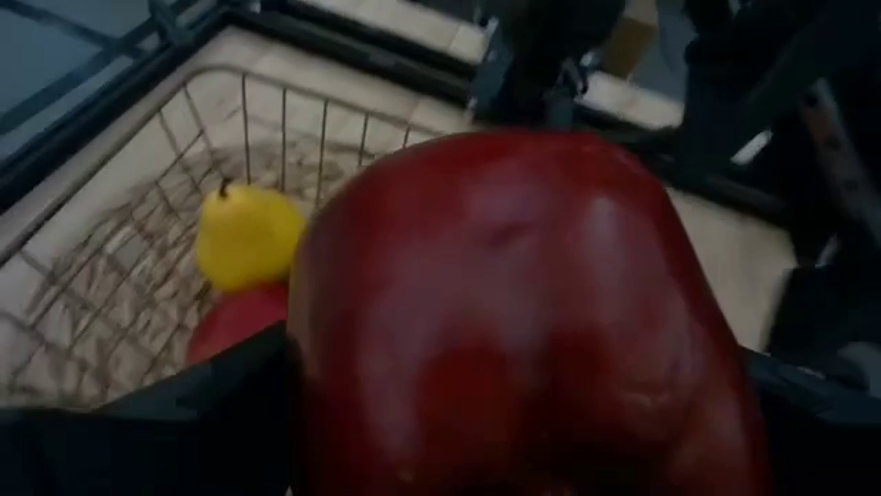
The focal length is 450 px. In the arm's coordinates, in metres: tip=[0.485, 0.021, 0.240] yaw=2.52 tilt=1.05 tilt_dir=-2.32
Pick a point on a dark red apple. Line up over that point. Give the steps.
Dark red apple: pixel (512, 332)
Where the gripper would land: (484, 329)
Offset right in the image ~ -0.010 m (measured in the arm's xy plane; from this camera angle, the point appears right of the landing spot)
Offset up in the image ~ -0.026 m
Image right, in the arm's axes = (cos(yaw), sin(yaw)) = (cos(2.52), sin(2.52)) = (-0.813, 0.582)
Image up, in the arm's axes = (-sin(yaw), cos(yaw)) = (-0.582, -0.813)
Move = offset right * image right + offset up * image up = -0.010 * (-0.813, 0.582) + (-0.026) * (-0.582, -0.813) = (0.023, 0.015) m
Target = tip + move = (0.485, 0.021) + (0.023, 0.015) = (0.508, 0.036) m
Distance to move = sqrt(0.023**2 + 0.015**2) = 0.027 m
Lined up before the move (within 0.02 m)? 0.027 >= 0.02, so no
